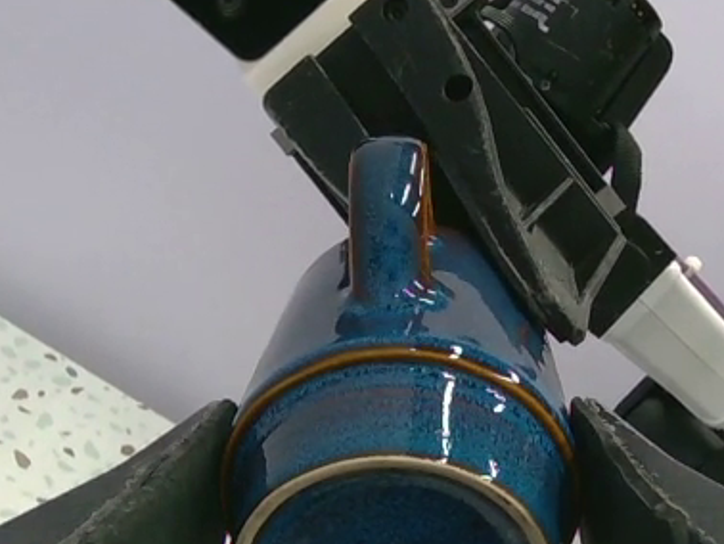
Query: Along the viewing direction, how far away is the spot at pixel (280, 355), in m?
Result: about 0.132 m
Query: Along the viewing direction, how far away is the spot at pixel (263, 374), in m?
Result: about 0.130 m
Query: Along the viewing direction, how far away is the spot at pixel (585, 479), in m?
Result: about 0.122 m
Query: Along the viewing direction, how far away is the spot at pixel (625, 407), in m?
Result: about 0.534 m
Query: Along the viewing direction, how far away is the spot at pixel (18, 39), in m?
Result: about 0.814 m
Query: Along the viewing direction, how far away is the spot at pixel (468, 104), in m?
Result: about 0.184 m
